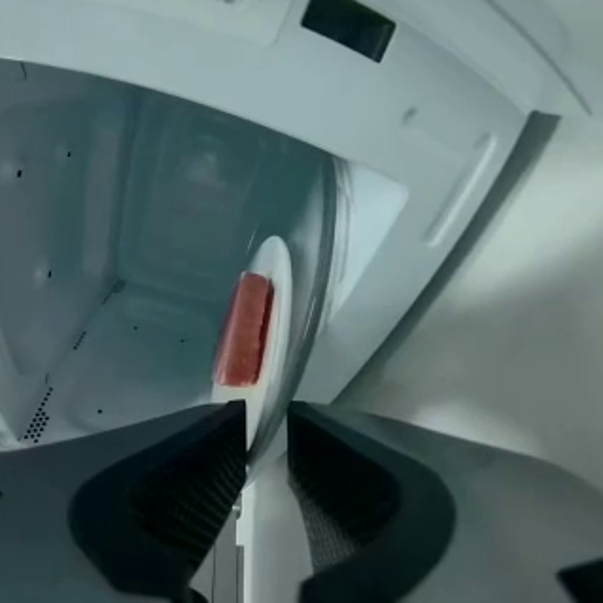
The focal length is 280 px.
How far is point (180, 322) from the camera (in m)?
0.387
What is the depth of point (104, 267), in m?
0.341
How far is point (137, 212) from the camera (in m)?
0.324
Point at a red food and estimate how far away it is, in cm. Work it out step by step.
Pixel: (244, 333)
Opposite edges: (233, 387), (254, 275)
Size in pixels = √((254 − 233)² + (387 − 275)²) = 114 px
Real size ≈ 6.0 cm
Depth = focal length × real size ÷ size in pixels = 280 × 6.0 ÷ 114 = 14.7 cm
